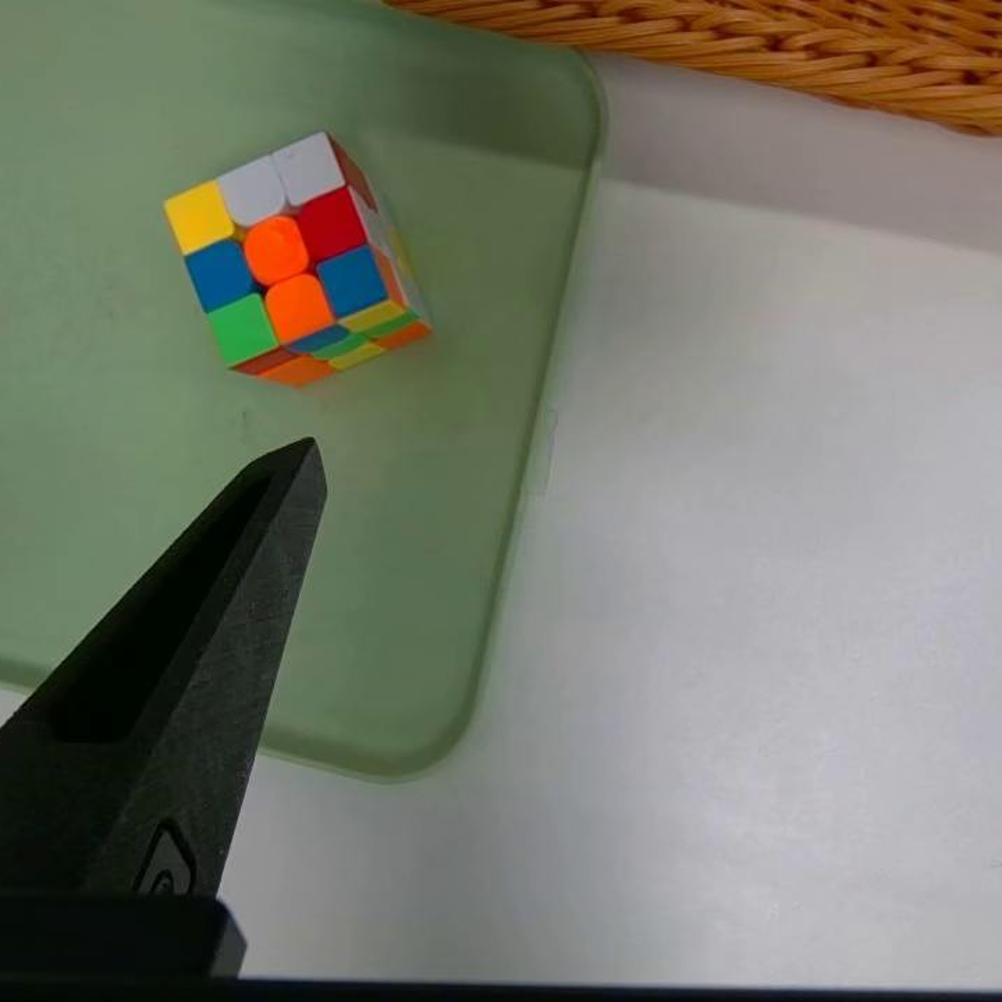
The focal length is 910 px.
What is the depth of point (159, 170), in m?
0.329
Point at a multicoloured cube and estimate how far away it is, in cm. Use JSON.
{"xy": [285, 238], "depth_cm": 26.9}
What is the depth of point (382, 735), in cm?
32.8
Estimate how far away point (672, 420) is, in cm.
32.2
